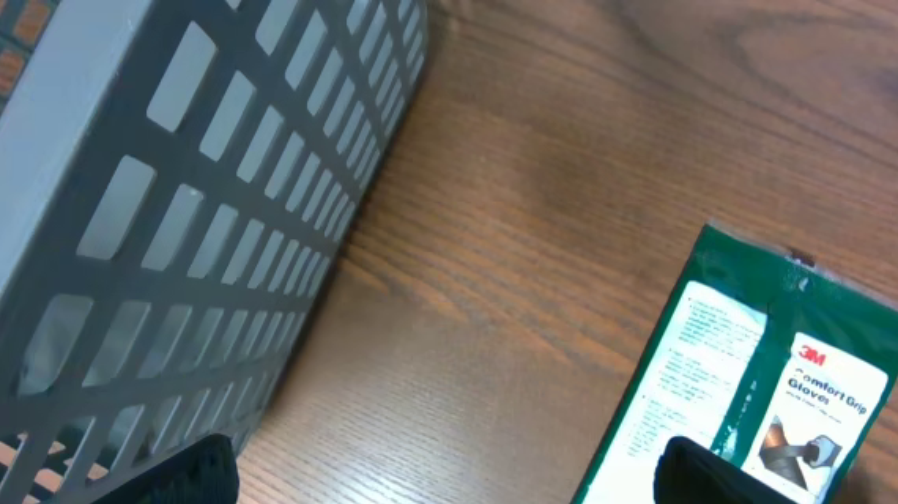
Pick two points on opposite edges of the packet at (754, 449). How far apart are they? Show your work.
Real size: about 13.3 cm
Endpoints: (627, 387), (835, 488)
Size in pixels = sqrt((835 - 627)^2 + (488 - 387)^2) = 231 px
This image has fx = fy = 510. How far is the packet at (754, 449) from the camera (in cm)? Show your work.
Distance from the camera = focal length * real size / size in pixels = 510 * 13.3 / 231 = 29.4 cm
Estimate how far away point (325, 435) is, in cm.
34.5
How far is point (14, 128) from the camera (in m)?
0.09
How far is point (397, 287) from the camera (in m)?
0.35
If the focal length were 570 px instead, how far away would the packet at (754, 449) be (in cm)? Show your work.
Distance from the camera = focal length * real size / size in pixels = 570 * 13.3 / 231 = 32.8 cm
